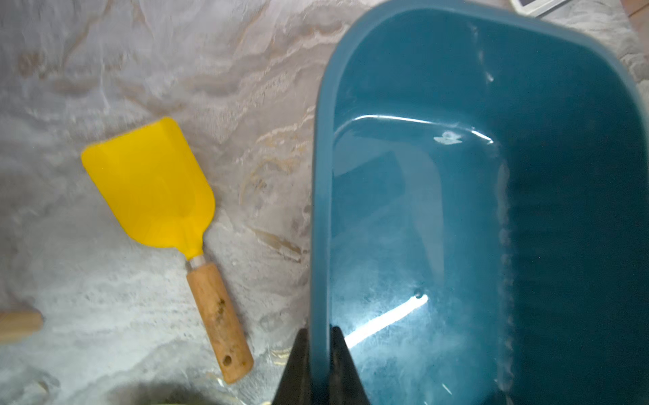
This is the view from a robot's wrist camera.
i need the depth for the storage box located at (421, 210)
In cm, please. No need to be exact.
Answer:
14 cm from the camera.
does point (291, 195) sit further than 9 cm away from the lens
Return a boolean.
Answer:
true
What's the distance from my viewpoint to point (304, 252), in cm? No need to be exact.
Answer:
That's 20 cm.
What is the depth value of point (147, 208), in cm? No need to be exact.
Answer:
Estimated at 18 cm.
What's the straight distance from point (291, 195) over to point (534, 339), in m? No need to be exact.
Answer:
Around 0.19 m.
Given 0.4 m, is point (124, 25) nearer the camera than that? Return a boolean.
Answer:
true
